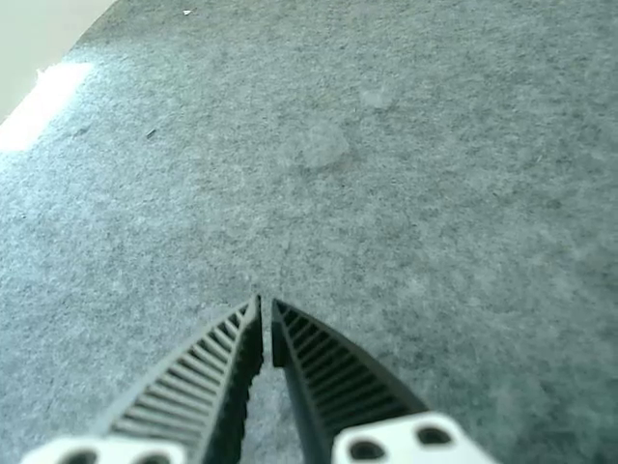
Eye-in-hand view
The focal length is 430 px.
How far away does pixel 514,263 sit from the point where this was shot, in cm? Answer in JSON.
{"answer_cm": 20}
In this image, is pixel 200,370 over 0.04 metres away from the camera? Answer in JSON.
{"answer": true}
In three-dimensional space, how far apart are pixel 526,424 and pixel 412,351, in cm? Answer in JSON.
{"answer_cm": 5}
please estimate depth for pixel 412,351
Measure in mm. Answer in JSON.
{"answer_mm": 187}
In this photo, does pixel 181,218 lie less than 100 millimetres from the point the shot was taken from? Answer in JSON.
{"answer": false}
